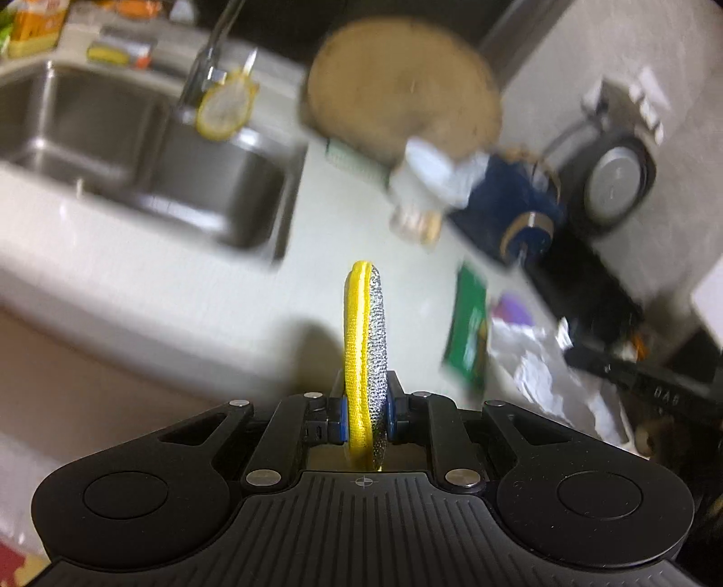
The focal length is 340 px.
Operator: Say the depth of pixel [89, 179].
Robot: 47.1 cm
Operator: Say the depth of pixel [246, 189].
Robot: 55.1 cm
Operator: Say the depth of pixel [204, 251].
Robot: 25.1 cm
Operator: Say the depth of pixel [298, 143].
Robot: 56.0 cm
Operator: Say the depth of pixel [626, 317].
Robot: 54.9 cm
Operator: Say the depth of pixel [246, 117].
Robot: 48.6 cm
